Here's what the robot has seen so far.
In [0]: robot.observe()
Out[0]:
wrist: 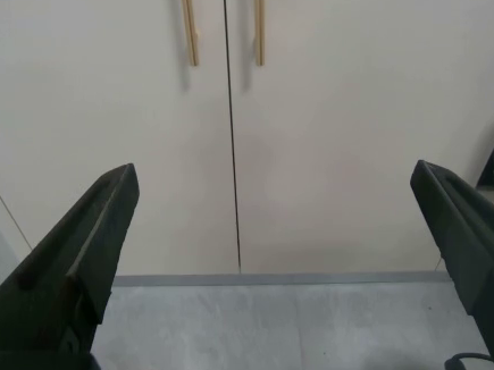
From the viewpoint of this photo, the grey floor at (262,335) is 77.4 cm away.
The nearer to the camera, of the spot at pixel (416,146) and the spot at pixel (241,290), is the spot at pixel (416,146).
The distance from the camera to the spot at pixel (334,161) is 58.1 cm.
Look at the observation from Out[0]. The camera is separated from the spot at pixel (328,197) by 63.1 cm.
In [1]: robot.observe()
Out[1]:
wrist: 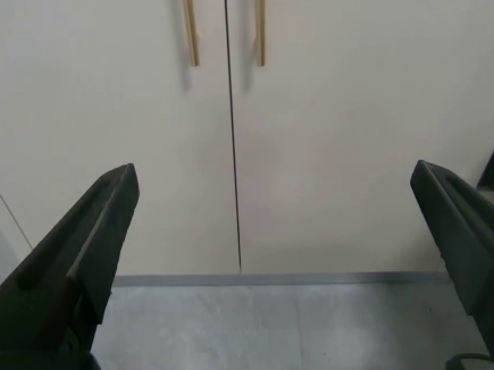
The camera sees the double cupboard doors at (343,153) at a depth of 57.1 cm.
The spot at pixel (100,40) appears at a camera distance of 45.6 cm.
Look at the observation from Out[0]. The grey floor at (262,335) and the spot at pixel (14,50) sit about 66.2 cm from each other.
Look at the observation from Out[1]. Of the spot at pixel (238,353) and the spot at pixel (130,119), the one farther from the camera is the spot at pixel (238,353).
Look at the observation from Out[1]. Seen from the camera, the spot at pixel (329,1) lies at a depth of 43.1 cm.
